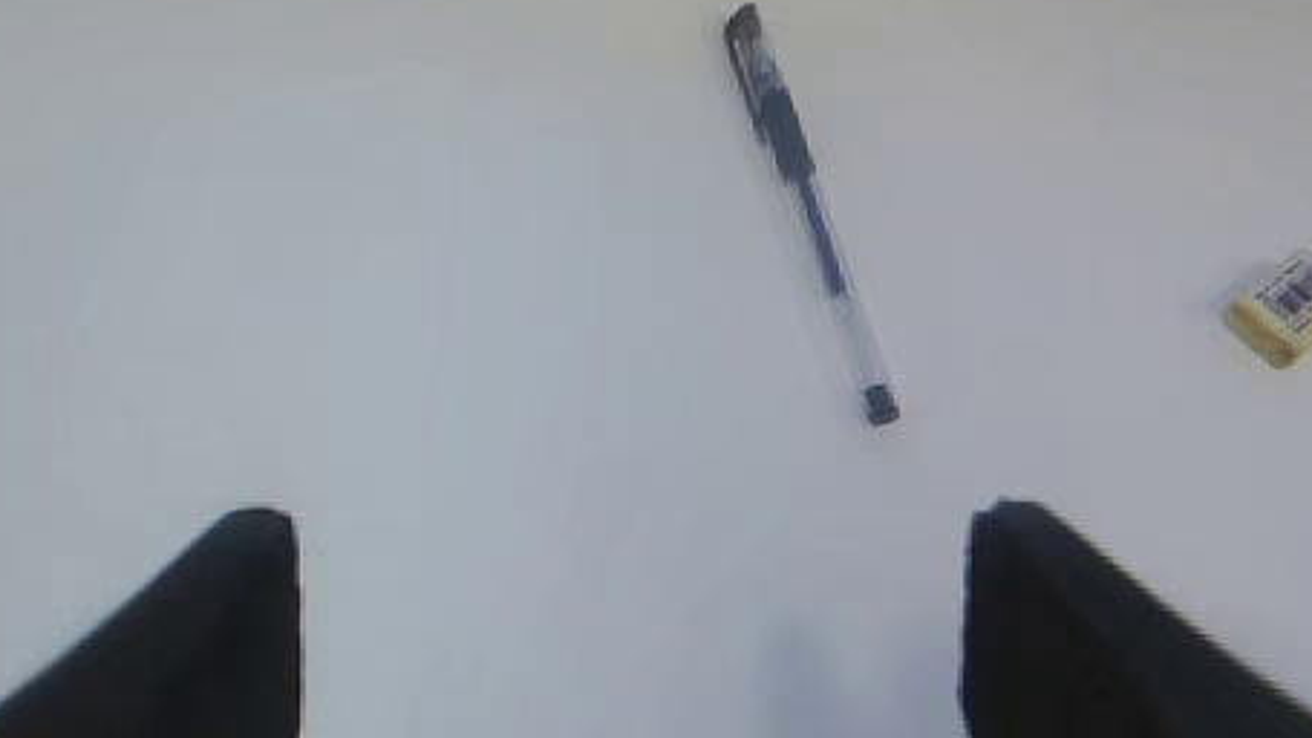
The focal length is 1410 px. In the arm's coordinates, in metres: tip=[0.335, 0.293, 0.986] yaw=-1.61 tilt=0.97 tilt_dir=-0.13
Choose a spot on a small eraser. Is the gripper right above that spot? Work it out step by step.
Small eraser: at (1301, 301)
Spot straight below the gripper: below the image
Gap right in the image ≈ 0.225 m
Gap up in the image ≈ 0.175 m
Image right, in the arm's axes = (cos(yaw), sin(yaw)) = (cos(-1.61), sin(-1.61)) = (-0.039, -0.999)
Image up, in the arm's axes = (-sin(yaw), cos(yaw)) = (0.999, -0.039)
Move = gap right × image right + gap up × image up = 0.225 × (-0.039, -0.999) + 0.175 × (0.999, -0.039) = (0.166, -0.232) m
New position = tip + move = (0.335, 0.293) + (0.166, -0.232) = (0.501, 0.061) m
Distance to move = √(0.166² + (-0.232)²) = 0.285 m
Lined up (within 0.02 m)? 0.285 ≥ 0.02, so no
